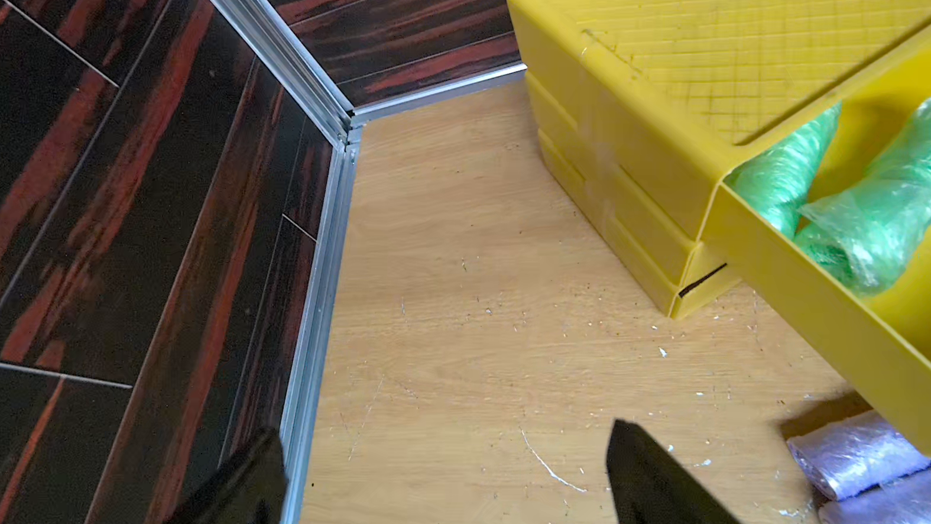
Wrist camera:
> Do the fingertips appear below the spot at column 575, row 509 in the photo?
No.
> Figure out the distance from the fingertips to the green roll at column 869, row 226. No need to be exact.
Approximately 0.22 meters.
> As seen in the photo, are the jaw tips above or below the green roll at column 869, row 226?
Below.
